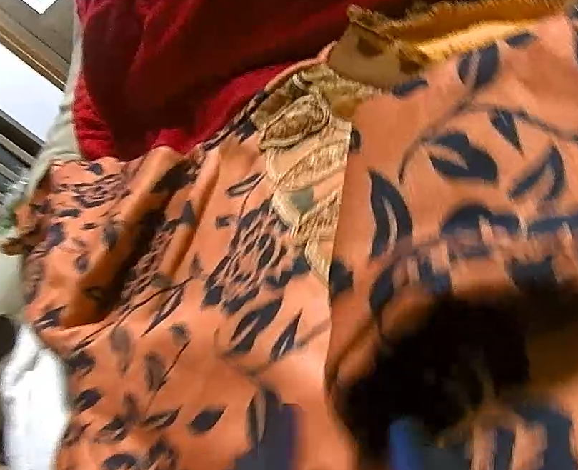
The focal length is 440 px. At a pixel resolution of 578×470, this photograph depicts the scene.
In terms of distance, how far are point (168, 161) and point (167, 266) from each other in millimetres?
95

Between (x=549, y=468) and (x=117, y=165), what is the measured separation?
1.405ft

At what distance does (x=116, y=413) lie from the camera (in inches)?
8.82

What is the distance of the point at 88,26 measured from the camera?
447 millimetres

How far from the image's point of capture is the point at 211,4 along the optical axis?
357 millimetres

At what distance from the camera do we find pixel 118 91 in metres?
0.49

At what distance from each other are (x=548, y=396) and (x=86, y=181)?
0.42 m

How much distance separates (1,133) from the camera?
152.3cm

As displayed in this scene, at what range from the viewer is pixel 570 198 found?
0.09m

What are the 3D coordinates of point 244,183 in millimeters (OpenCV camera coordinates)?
(-27, -32, 269)

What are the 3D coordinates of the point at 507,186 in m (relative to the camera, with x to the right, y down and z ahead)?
(0.056, -0.014, 0.103)

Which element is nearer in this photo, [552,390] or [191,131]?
[552,390]

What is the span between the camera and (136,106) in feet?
1.60

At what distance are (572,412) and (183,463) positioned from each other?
153mm

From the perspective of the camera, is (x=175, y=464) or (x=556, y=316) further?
(x=175, y=464)

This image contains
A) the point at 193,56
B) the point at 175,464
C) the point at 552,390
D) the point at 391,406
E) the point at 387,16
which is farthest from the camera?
the point at 193,56

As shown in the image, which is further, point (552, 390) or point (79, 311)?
point (79, 311)

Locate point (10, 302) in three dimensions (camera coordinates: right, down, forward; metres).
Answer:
(-0.380, 0.075, 0.504)

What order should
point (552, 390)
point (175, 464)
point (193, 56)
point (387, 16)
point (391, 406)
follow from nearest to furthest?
point (552, 390)
point (391, 406)
point (175, 464)
point (387, 16)
point (193, 56)

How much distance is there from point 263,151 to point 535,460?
22.6 centimetres

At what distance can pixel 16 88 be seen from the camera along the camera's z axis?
2.14 m

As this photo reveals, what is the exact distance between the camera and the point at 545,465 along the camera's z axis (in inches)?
3.16

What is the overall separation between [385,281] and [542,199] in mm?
46
